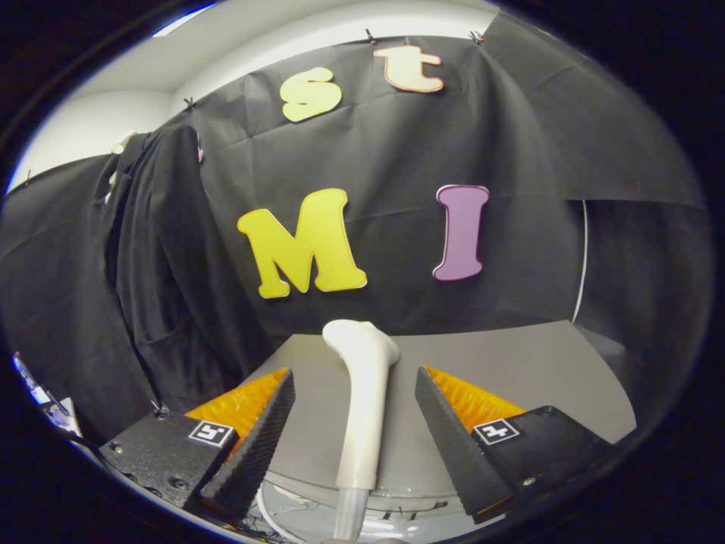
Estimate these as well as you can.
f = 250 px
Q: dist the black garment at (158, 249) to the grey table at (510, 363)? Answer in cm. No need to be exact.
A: Approximately 47 cm.
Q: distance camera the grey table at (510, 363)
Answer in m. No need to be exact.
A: About 0.25 m from the camera.
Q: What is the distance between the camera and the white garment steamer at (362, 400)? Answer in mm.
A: Maybe 196 mm.
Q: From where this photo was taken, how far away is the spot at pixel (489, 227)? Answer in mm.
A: It's roughly 615 mm from the lens.
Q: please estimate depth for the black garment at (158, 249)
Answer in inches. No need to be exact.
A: Maybe 9 in.
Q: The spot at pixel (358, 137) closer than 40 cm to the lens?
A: nope
